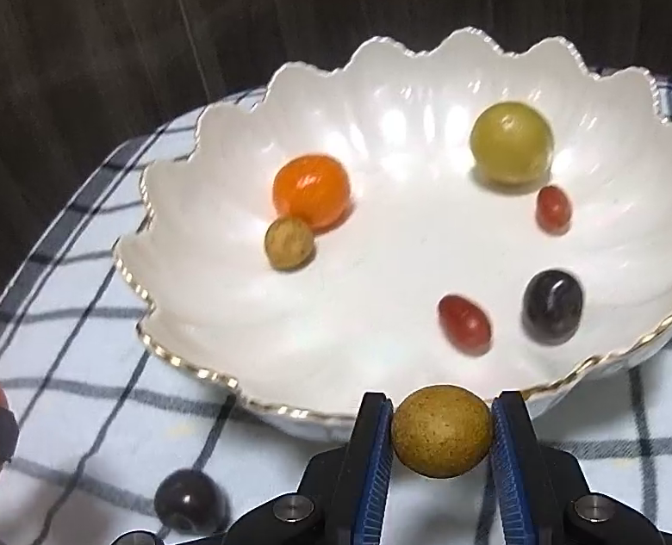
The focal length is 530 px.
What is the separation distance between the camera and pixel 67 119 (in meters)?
0.538

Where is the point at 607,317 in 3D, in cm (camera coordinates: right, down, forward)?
(11.2, 1.9, 20.0)

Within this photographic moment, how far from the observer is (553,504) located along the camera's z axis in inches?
2.77

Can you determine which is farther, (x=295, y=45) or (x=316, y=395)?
(x=295, y=45)

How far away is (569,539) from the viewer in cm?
6.6

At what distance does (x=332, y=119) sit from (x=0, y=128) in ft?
1.384

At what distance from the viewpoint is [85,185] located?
0.408 m

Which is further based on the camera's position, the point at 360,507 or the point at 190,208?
the point at 190,208

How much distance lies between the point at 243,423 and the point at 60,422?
0.355 feet

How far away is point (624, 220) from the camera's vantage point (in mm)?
242

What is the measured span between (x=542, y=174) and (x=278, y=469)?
218 mm

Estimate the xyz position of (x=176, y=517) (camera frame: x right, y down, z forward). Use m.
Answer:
(-0.065, 0.093, 0.184)

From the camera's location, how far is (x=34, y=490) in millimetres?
217

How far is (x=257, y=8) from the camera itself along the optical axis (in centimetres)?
57.5

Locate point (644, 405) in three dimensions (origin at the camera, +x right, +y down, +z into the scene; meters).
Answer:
(0.122, 0.055, 0.184)

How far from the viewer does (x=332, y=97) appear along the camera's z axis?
1.108 feet

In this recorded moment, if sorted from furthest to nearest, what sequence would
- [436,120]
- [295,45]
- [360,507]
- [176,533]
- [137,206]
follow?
[295,45]
[137,206]
[436,120]
[176,533]
[360,507]

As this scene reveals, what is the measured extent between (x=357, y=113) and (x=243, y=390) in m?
0.227

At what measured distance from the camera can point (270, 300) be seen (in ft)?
0.881

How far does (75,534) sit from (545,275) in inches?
9.38

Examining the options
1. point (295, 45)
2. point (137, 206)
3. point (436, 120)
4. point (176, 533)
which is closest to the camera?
point (176, 533)

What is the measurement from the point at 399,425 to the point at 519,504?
3.9cm

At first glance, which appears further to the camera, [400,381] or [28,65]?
[28,65]
